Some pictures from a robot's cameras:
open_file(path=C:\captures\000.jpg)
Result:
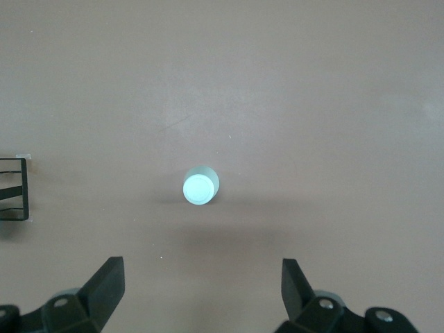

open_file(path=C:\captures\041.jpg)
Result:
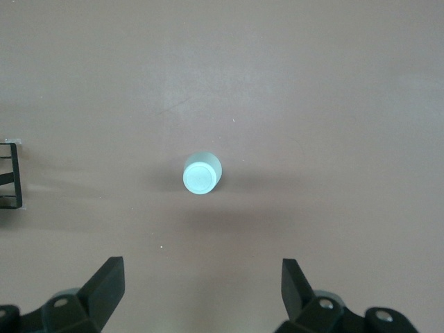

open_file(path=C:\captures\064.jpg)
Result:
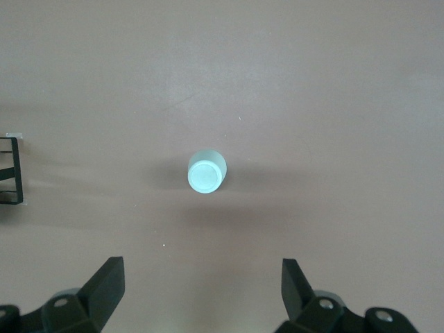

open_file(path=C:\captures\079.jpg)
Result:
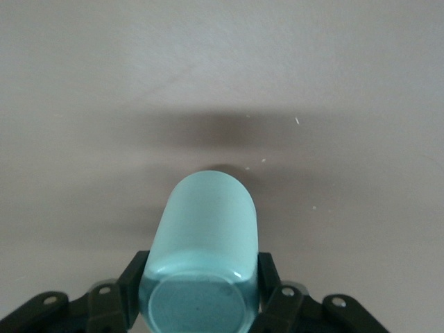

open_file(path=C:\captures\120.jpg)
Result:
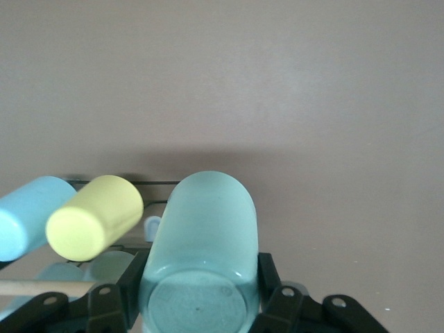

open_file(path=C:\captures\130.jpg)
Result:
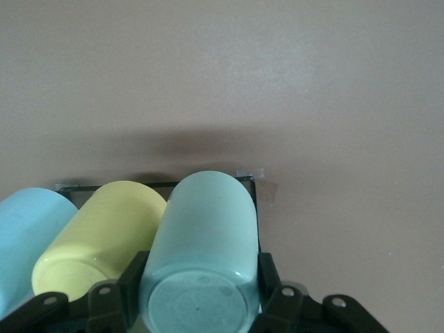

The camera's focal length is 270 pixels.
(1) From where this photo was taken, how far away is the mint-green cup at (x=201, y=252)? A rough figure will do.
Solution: 122 mm
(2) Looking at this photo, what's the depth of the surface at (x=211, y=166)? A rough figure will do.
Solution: 297 mm
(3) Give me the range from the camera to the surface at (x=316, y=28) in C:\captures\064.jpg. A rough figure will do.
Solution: 480 mm
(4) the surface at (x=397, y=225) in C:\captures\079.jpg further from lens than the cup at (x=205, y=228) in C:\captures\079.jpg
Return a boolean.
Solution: true
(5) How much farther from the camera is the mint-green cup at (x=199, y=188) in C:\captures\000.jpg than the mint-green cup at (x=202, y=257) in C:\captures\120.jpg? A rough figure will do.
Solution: 359 mm
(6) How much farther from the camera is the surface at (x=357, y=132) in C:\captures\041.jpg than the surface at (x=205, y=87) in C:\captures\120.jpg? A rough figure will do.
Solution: 147 mm
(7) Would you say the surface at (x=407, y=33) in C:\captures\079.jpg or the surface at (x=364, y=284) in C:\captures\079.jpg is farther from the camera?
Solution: the surface at (x=364, y=284) in C:\captures\079.jpg
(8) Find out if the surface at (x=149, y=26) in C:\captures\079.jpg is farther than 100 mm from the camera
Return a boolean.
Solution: true
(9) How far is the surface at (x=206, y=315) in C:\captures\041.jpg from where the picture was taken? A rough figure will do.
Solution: 584 mm
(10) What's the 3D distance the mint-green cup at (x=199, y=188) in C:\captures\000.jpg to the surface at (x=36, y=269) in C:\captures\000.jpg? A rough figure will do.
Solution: 418 mm
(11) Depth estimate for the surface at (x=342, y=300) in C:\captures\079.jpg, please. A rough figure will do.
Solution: 104 mm
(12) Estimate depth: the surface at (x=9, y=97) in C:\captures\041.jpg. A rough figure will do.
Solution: 508 mm
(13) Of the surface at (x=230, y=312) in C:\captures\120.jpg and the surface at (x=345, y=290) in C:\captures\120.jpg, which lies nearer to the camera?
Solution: the surface at (x=230, y=312) in C:\captures\120.jpg
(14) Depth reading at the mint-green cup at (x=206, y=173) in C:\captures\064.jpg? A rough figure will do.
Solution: 439 mm
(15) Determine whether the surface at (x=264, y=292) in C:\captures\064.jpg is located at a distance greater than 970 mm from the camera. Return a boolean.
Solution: false
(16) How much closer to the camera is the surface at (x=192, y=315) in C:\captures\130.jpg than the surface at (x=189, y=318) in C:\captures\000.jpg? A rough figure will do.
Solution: 471 mm
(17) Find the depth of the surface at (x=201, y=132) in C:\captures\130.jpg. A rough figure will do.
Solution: 288 mm
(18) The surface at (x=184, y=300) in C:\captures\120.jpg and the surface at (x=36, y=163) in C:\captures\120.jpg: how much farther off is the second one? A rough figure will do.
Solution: 286 mm
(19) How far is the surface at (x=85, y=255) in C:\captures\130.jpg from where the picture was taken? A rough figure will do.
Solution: 146 mm
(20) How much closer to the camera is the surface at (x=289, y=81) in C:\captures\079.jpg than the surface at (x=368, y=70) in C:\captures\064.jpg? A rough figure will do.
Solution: 285 mm
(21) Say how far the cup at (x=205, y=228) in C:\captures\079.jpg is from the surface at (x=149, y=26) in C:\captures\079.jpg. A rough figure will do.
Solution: 157 mm
